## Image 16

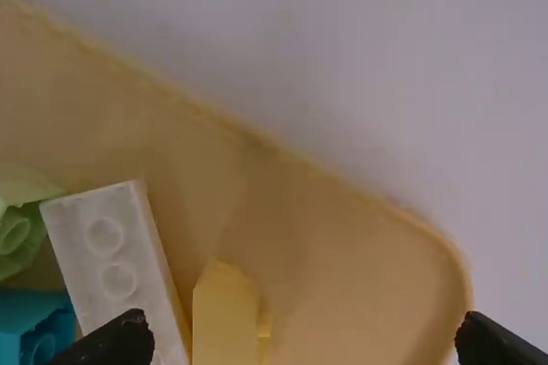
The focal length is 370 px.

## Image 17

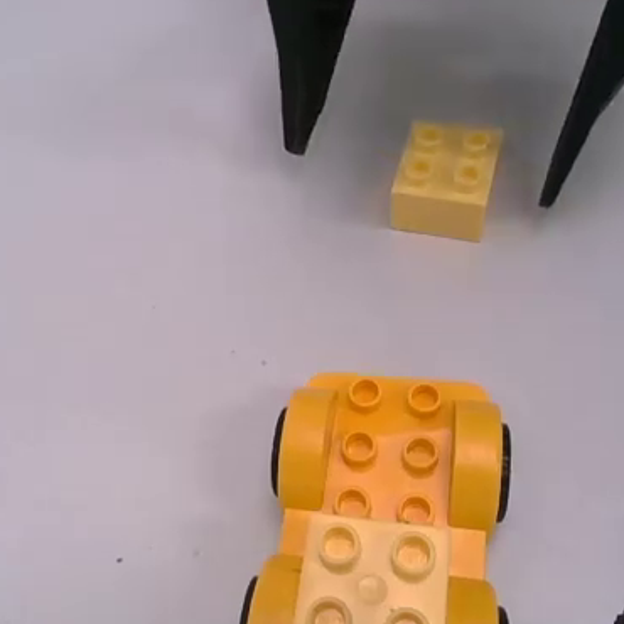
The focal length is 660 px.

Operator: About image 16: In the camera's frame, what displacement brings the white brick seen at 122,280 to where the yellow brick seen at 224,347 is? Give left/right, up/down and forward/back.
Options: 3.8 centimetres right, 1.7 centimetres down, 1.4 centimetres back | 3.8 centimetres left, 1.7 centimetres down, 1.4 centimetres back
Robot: 3.8 centimetres right, 1.7 centimetres down, 1.4 centimetres back
